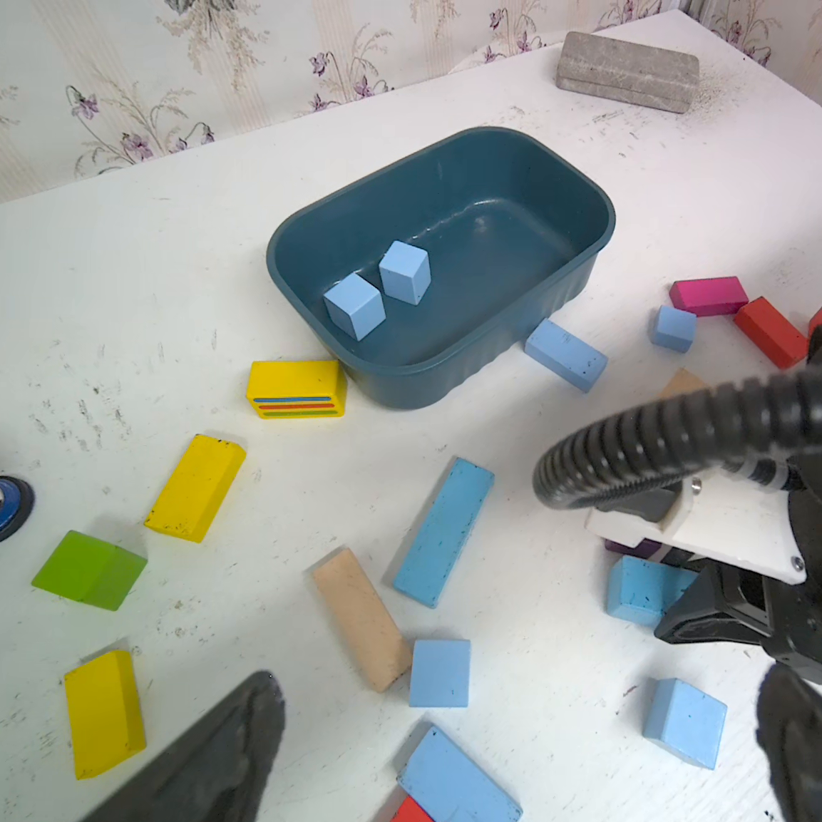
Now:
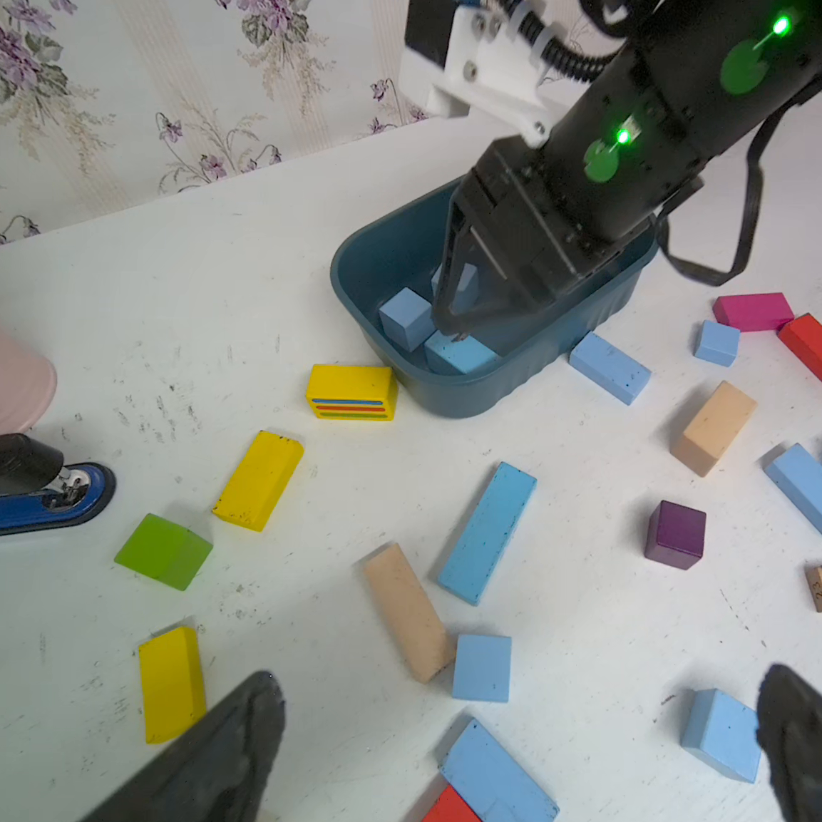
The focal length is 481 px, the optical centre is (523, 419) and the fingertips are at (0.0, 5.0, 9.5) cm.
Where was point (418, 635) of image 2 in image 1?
[373, 643]
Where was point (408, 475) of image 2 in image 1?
[359, 475]
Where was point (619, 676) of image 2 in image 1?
[581, 671]
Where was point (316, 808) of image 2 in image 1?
out of view
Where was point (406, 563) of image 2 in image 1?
[359, 568]
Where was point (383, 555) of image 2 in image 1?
[335, 561]
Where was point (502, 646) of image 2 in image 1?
[461, 650]
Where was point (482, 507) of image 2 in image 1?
[438, 505]
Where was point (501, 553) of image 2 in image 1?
[459, 552]
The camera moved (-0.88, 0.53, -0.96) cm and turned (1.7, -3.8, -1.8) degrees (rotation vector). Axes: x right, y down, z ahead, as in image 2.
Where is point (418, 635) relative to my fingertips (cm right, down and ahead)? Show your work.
Same point in image 1: (373, 643)
Lens distortion: small
Without the rotation = (373, 643) rotated by (-1.7, 3.8, 1.8) degrees = (398, 652)
Shift in x = 398 - 418 = -20 px
Pixels from centre = 398 - 523 = -125 px
Depth = (focal length * move right - pixels from centre * move ahead) / shift = (481 * (-0.88) - (-125) * (-0.96)) / (-20) = (-423.28 - 120) / (-20) = -543.28 / (-20) = 27.2 cm
Right of the camera: about -5.9 cm
Down from the camera: about 11.4 cm
Offset = (right, down, depth) - fingertips = (-5.9, 11.4, 27.2) - (0.0, 5.0, 9.5) = (-5.9, 6.4, 17.7) cm
Would closing now pinch that exact spot? no
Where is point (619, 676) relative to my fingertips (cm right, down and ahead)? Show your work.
Same point in image 1: (581, 671)
Lens distortion: small
Without the rotation = (581, 671) rotated by (-1.7, 3.8, 1.8) degrees = (606, 694)
Shift in y = 694 - 676 = 18 px
Pixels from centre = 694 - 419 = 275 px
Depth = (focal length * move down - pixels from centre * move ahead) / shift = (481 * 0.53 - 275 * (-0.96)) / 18 = (254.93 - (-264)) / 18 = 518.93 / 18 = 28.8 cm
Right of the camera: about 5.8 cm
Down from the camera: about 14.4 cm
Offset = (right, down, depth) - fingertips = (5.8, 14.4, 28.8) - (0.0, 5.0, 9.5) = (5.8, 9.4, 19.3) cm
Would closing now pinch that exact spot? no
